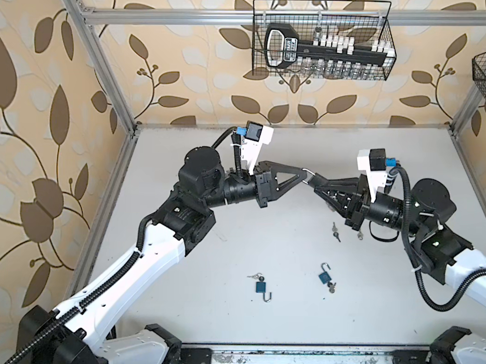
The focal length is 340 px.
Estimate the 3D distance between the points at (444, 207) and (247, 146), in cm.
33.7
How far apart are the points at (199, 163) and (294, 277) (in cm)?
48.4
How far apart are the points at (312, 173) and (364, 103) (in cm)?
64.4
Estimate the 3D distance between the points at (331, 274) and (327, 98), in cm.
58.6
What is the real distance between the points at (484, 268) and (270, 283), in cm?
50.4
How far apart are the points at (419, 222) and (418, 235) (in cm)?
2.3
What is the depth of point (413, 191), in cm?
55.6
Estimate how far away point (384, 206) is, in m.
0.613
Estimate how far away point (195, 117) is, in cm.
124.6
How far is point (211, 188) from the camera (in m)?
0.564
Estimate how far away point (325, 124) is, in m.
1.264
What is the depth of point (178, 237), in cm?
52.2
